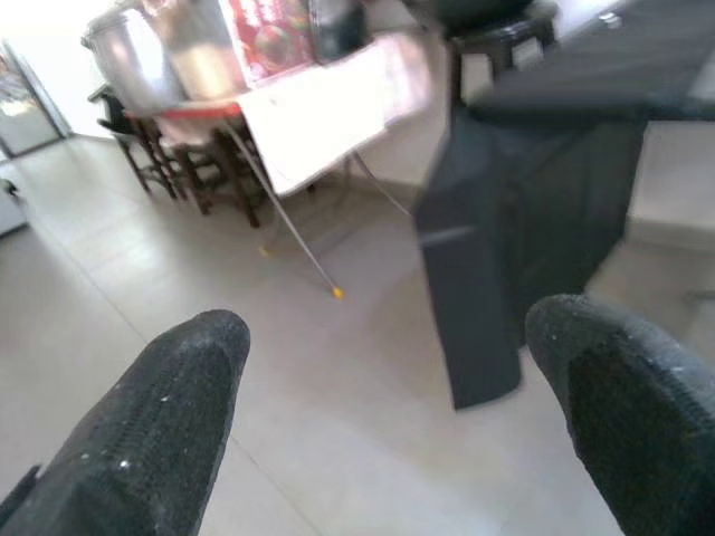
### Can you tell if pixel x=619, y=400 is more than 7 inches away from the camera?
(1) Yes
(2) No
2

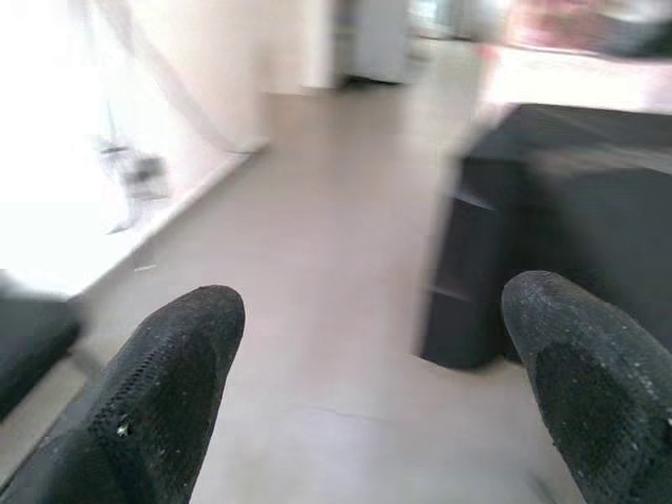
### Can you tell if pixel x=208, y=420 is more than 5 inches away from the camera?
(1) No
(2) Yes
1

